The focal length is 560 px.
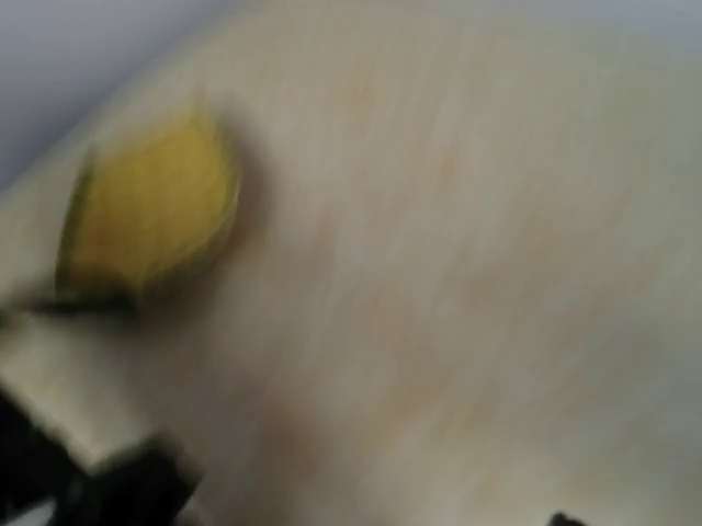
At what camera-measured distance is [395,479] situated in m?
0.263

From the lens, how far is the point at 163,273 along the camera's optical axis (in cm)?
40.8

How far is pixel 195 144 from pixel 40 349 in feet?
0.709

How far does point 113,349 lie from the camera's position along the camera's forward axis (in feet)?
1.281

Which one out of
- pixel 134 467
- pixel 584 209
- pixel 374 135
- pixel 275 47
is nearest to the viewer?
pixel 134 467

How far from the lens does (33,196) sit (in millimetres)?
576

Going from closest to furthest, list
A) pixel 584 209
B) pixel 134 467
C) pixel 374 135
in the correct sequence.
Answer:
pixel 134 467
pixel 584 209
pixel 374 135

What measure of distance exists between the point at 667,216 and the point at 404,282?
6.22 inches

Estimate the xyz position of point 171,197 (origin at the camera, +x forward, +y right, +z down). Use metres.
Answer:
(0.449, -0.143, -0.054)

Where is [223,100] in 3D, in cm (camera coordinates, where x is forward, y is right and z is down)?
(53.3, -12.1, -16.1)

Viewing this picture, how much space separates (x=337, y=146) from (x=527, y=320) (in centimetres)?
21.2

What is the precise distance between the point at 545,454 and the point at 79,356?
335 millimetres

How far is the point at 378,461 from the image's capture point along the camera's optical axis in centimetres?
27.1

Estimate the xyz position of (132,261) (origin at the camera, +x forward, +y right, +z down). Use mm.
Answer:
(420, -166, -1)

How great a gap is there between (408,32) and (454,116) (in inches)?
5.56

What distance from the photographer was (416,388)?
0.943ft

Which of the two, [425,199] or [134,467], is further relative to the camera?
[425,199]

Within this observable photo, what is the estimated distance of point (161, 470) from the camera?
0.721 feet

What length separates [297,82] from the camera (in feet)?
1.652

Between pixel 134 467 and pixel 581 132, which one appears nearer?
pixel 134 467

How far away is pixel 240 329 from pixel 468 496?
7.04 inches

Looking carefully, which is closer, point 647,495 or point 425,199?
point 647,495

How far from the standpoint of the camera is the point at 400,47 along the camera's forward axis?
18.98 inches
